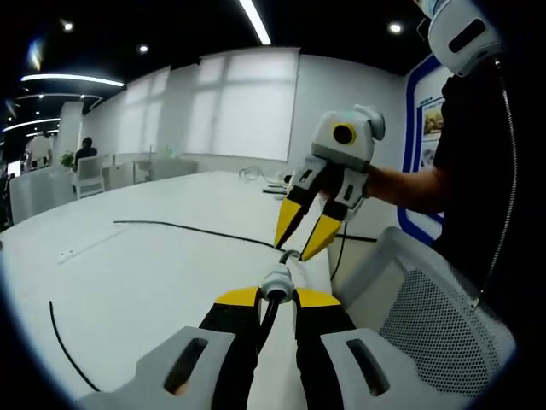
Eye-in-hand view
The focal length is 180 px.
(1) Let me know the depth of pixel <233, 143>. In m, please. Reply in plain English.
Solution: Roughly 2.48 m from the viewpoint.
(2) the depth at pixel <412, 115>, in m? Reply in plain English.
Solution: I'd estimate 1.67 m.
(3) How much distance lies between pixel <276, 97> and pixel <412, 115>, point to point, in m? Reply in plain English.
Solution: Around 1.92 m.
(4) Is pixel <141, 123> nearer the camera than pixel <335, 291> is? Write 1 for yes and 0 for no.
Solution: 0
